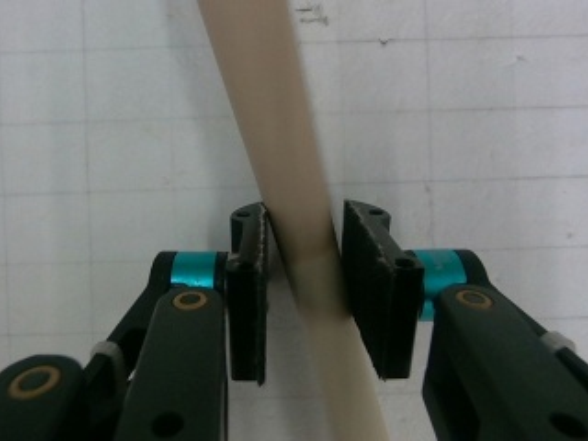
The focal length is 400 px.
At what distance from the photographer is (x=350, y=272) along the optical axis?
0.295 ft

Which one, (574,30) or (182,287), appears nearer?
(182,287)

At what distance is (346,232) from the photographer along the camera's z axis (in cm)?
9.3

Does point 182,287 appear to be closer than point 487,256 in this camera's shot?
Yes

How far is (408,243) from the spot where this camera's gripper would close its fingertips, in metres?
0.03

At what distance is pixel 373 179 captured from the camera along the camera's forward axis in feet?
0.37

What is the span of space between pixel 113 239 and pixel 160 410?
75 millimetres

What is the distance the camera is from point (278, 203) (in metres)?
0.09

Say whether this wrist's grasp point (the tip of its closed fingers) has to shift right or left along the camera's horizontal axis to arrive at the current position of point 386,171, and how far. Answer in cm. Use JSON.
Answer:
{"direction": "right", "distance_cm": 2.5}

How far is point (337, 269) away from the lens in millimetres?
92

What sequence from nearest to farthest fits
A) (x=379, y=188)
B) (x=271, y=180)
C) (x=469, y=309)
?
(x=469, y=309) < (x=271, y=180) < (x=379, y=188)

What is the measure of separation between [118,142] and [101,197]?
16 mm

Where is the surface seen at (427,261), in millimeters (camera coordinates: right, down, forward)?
(25, 8, 77)

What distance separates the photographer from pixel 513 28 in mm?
115

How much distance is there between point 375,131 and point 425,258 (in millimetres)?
47

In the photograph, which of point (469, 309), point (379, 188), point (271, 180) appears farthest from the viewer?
point (379, 188)

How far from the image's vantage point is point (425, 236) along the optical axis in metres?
0.11

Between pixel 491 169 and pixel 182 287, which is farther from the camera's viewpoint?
pixel 491 169

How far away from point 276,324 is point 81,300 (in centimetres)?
5.5

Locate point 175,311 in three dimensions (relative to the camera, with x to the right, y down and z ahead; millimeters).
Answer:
(-18, 14, 60)

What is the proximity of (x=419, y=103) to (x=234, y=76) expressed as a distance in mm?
53

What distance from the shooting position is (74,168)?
0.350 feet

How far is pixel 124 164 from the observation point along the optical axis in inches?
4.24

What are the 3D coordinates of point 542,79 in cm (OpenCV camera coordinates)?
(6.9, -3.9, 11.5)

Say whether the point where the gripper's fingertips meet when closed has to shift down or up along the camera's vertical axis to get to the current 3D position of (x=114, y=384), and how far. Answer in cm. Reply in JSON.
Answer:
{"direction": "down", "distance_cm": 1.8}

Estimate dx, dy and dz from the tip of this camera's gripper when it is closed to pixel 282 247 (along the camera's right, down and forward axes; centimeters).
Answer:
(-0.3, 0.0, -2.1)
